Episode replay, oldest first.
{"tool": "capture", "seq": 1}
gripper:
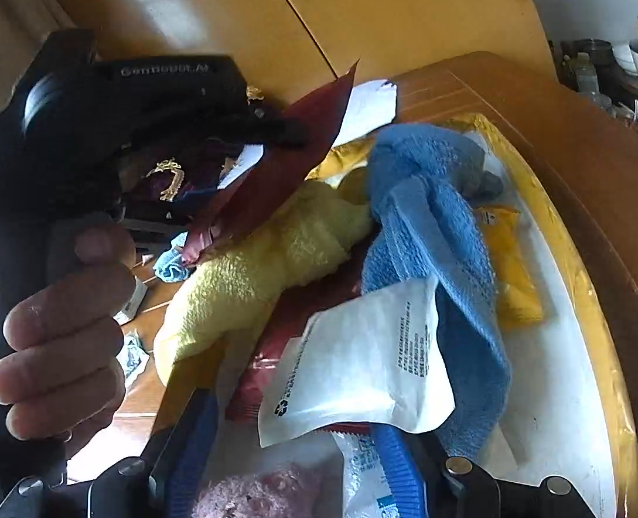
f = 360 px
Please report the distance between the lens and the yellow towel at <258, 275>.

Around 17.8 centimetres.

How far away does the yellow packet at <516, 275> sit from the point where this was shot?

Around 14.0 centimetres.

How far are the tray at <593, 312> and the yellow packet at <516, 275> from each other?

Around 4.4 centimetres.

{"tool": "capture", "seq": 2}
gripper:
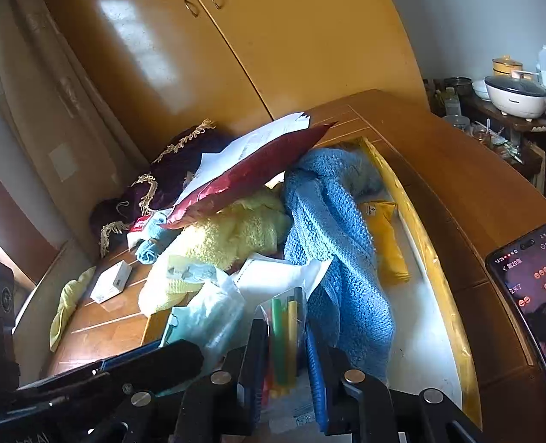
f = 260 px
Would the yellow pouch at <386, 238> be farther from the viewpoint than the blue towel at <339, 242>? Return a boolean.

True

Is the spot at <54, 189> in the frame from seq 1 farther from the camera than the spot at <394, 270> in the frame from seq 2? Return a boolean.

False

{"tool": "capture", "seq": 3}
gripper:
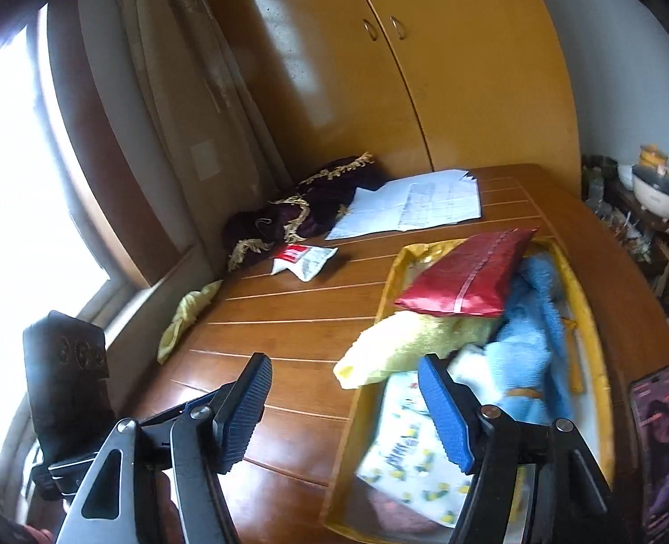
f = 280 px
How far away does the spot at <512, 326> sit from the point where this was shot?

Around 17.6 centimetres.

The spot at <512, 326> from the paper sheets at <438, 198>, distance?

Around 38.2 centimetres.

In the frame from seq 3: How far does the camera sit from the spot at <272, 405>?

Around 25.7 centimetres.

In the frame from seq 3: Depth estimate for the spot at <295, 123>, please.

Around 67.5 centimetres.

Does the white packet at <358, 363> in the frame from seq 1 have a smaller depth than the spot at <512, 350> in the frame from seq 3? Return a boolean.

True

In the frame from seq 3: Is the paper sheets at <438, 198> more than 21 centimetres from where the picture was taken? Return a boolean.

True

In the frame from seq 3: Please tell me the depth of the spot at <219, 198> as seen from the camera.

Around 57.6 centimetres.

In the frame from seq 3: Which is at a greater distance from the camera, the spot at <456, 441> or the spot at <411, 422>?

The spot at <411, 422>.

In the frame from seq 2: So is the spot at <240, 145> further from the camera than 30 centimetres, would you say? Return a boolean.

True

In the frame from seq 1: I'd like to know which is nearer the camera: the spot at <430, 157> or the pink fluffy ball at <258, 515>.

The pink fluffy ball at <258, 515>.

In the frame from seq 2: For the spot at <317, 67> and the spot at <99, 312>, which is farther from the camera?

The spot at <317, 67>.

